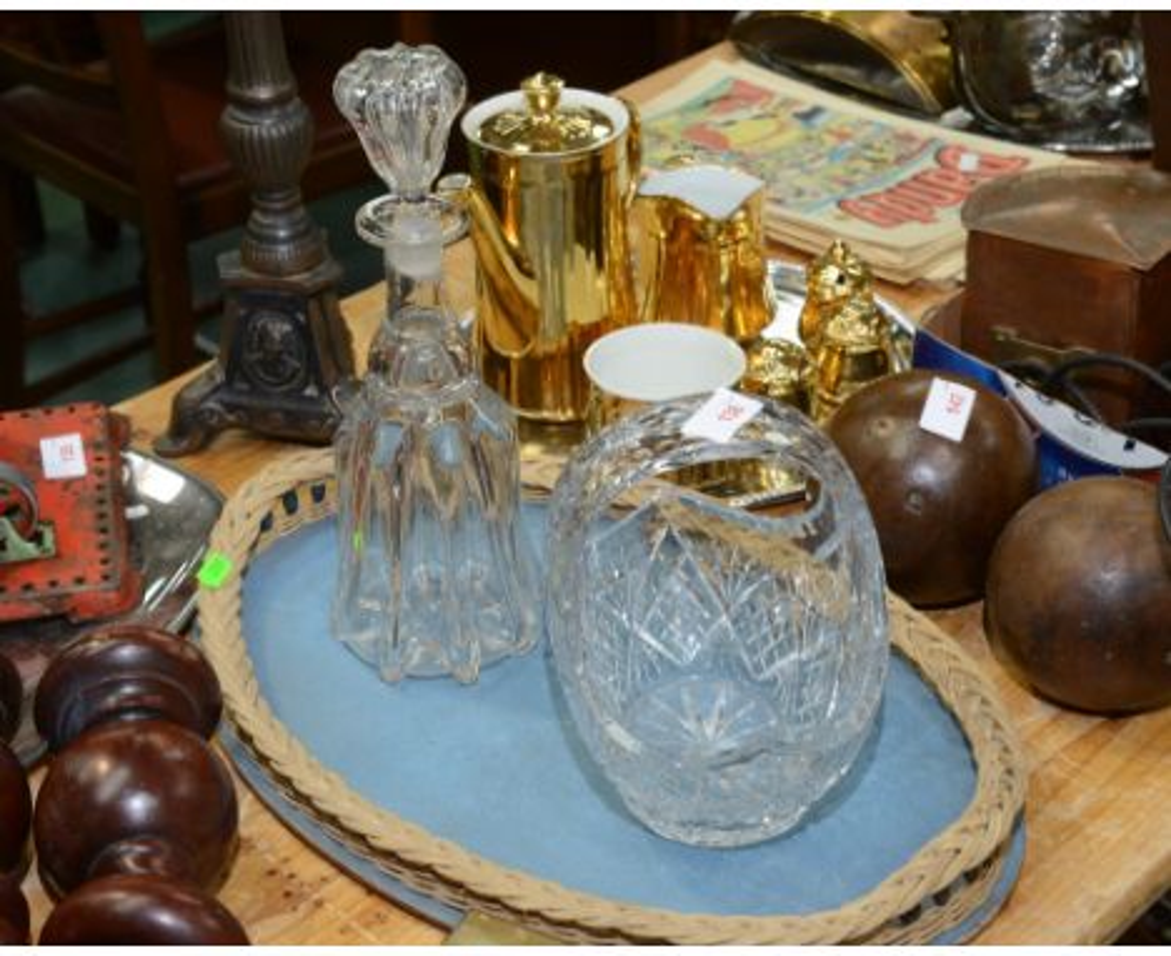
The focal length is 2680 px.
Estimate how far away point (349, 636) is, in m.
1.244
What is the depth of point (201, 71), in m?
2.159
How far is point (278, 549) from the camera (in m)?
1.298
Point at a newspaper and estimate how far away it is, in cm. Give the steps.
Pixel: (836, 166)
Endpoints: (646, 106), (1067, 161)
Apparent size = sqrt((1067 - 646)^2 + (161 - 106)^2) = 425 px
Physical size: about 26.4 cm
Depth = focal length * physical size / apparent size = 2680 * 26.4 / 425 = 166.5 cm
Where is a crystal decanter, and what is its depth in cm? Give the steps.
Pixel: (424, 416)
Endpoints: (399, 46), (444, 671)
Apparent size = sqrt((444 - 399)^2 + (671 - 46)^2) = 627 px
Physical size: about 28.6 cm
Depth = focal length * physical size / apparent size = 2680 * 28.6 / 627 = 122.2 cm
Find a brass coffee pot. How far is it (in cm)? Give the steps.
Pixel: (549, 239)
Endpoints: (541, 419), (556, 78)
Apparent size = sqrt((556 - 541)^2 + (419 - 78)^2) = 341 px
Physical size: about 16.9 cm
Depth = focal length * physical size / apparent size = 2680 * 16.9 / 341 = 132.8 cm
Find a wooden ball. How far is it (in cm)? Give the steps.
Pixel: (934, 484)
Endpoints: (904, 374), (969, 599)
Apparent size = sqrt((969 - 904)^2 + (599 - 374)^2) = 234 px
Physical size: about 10.9 cm
Depth = focal length * physical size / apparent size = 2680 * 10.9 / 234 = 124.8 cm
